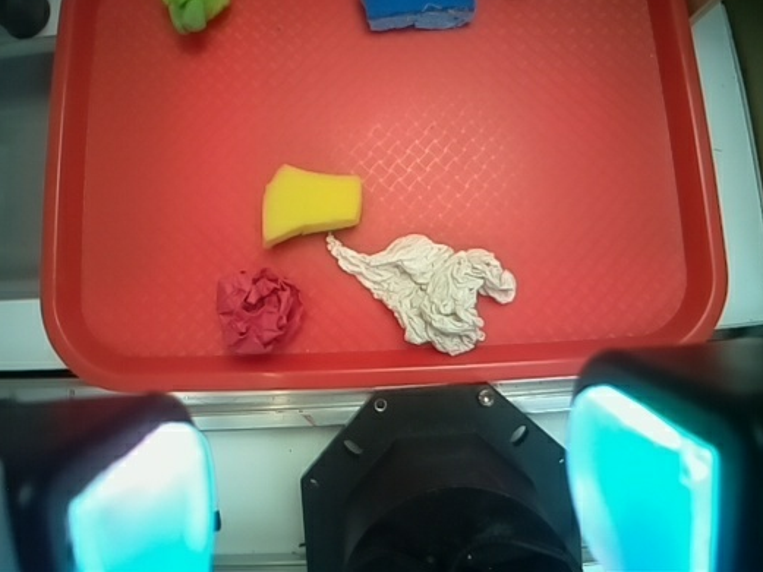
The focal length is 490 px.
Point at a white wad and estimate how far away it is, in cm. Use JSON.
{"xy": [431, 286], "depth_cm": 27.4}
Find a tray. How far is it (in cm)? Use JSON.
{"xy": [580, 89], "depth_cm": 31.7}
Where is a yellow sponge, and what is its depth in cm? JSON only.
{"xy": [311, 202], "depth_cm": 26.6}
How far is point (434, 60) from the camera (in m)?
0.316
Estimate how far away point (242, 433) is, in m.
0.281
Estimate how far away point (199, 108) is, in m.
0.305
